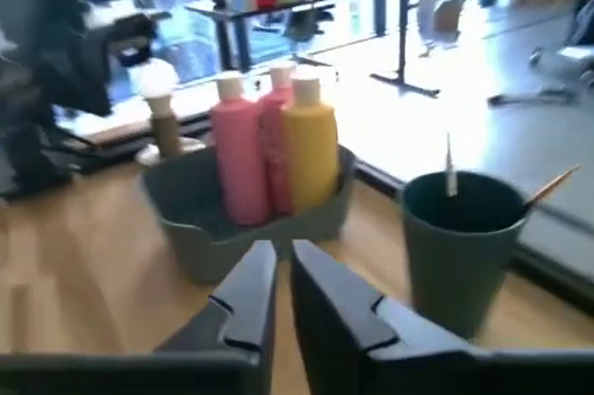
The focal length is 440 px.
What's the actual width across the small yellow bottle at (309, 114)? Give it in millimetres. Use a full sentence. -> Measured across, the small yellow bottle at (309, 114) comes to 47 mm.
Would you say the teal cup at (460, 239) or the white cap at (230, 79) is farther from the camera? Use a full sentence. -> For the teal cup at (460, 239) versus the white cap at (230, 79), the deeper object is the white cap.
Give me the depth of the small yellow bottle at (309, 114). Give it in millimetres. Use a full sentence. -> The depth of the small yellow bottle at (309, 114) is 386 mm.
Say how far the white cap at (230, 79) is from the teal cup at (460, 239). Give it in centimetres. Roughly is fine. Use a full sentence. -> A straight line from the white cap at (230, 79) to the teal cup at (460, 239) would be 25 cm long.
